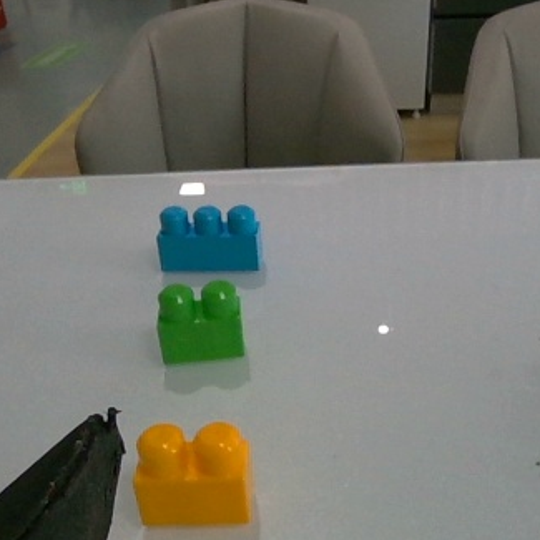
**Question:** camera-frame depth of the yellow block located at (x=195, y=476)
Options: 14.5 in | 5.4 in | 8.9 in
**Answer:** 14.5 in

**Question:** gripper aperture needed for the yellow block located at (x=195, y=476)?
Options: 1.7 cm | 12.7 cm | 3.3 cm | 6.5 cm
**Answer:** 6.5 cm

